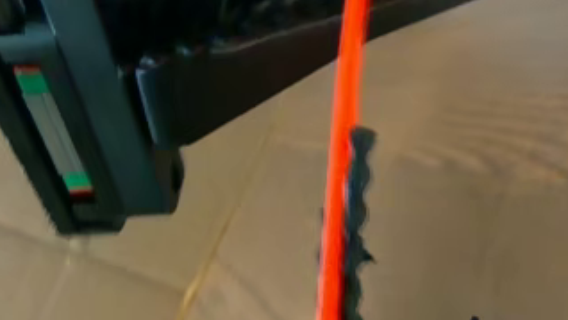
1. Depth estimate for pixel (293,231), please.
~26.5 in
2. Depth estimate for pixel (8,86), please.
~4.1 in
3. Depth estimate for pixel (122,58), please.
~4.0 in
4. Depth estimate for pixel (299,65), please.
~4.5 in
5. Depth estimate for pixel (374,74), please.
~26.6 in
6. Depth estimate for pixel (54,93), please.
~4.1 in
